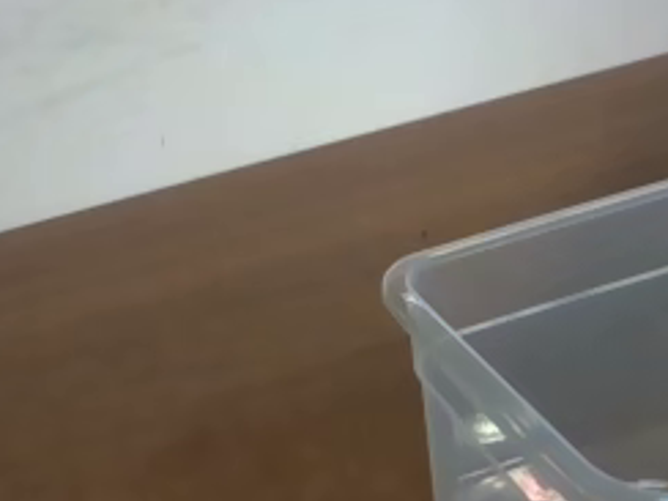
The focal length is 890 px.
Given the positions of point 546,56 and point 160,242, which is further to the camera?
point 546,56

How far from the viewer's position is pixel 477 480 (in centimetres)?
30.2

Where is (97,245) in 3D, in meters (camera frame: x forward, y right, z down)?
(0.559, -0.153, -0.004)

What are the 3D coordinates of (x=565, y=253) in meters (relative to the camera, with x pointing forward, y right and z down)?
(0.323, 0.076, 0.001)

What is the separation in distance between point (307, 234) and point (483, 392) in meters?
0.30

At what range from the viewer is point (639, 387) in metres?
0.36

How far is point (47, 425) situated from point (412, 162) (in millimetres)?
321

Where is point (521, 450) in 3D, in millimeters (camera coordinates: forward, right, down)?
(239, 47, 52)

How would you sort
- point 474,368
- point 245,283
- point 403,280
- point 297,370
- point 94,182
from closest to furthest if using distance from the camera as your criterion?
point 474,368
point 403,280
point 297,370
point 245,283
point 94,182

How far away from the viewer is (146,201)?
61.2 centimetres

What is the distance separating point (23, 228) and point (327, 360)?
0.903ft

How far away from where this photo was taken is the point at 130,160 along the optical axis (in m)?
0.61

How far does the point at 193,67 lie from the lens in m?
0.60

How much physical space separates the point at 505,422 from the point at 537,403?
11.0 cm

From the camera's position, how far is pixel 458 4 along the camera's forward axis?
0.67 metres

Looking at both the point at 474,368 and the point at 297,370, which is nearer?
the point at 474,368

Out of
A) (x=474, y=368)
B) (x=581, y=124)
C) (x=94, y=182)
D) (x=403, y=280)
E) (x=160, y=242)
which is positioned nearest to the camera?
(x=474, y=368)

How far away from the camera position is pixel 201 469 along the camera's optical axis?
366mm

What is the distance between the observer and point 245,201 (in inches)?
23.45

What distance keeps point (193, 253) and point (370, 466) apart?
8.73 inches

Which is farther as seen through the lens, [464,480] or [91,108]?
[91,108]

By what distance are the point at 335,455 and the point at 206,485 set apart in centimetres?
5.4

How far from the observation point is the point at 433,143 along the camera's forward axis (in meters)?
0.65
